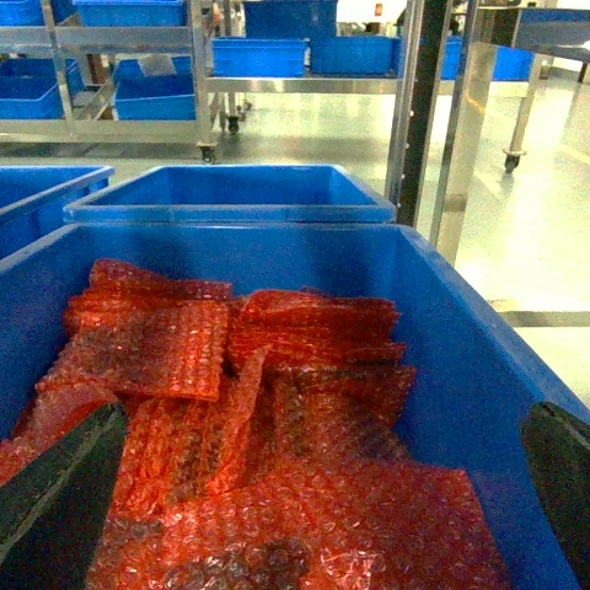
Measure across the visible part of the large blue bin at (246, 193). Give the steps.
Physical size: about 34.9 cm
Opposite edges: (96, 193), (376, 193)
Size in the image = 376 - 96 = 280 px
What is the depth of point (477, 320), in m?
0.284
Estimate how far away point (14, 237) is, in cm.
58.4
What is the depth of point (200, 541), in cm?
23.2
